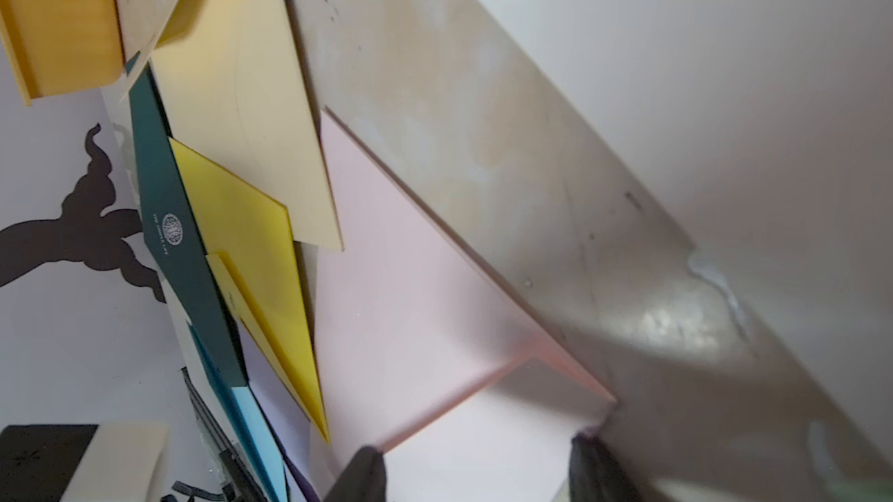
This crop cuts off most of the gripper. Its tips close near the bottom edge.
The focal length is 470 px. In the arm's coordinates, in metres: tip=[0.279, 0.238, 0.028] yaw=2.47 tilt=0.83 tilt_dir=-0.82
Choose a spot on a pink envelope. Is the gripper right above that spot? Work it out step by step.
Pink envelope: pixel (451, 386)
Where the gripper would land: (540, 422)
Gap right in the image ≈ -0.031 m
Gap up in the image ≈ -0.009 m, ignoring height (the point only appears above the landing spot because of the viewpoint)
Image right, in the arm's axes = (cos(yaw), sin(yaw)) = (cos(2.47), sin(2.47)) = (-0.783, 0.622)
Image up, in the arm's axes = (-sin(yaw), cos(yaw)) = (-0.622, -0.783)
Move = gap right · image right + gap up · image up = -0.031 · (-0.783, 0.622) + (-0.009) · (-0.622, -0.783) = (0.030, -0.012) m
New position = tip + move = (0.279, 0.238) + (0.030, -0.012) = (0.309, 0.226) m
Length of the move = √(0.030² + (-0.012)²) = 0.032 m
Lined up (within 0.02 m)? 0.032 ≥ 0.02, so no
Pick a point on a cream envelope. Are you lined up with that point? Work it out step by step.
Cream envelope: pixel (230, 84)
Where the gripper would land: (540, 422)
Gap right in the image ≈ -0.169 m
Gap up in the image ≈ 0.056 m
Image right, in the arm's axes = (cos(yaw), sin(yaw)) = (cos(2.47), sin(2.47)) = (-0.783, 0.622)
Image up, in the arm's axes = (-sin(yaw), cos(yaw)) = (-0.622, -0.783)
Move = gap right · image right + gap up · image up = -0.169 · (-0.783, 0.622) + 0.056 · (-0.622, -0.783) = (0.097, -0.149) m
New position = tip + move = (0.279, 0.238) + (0.097, -0.149) = (0.376, 0.089) m
Length of the move = √(0.097² + (-0.149)²) = 0.178 m
Lined up (within 0.02 m)? 0.178 ≥ 0.02, so no
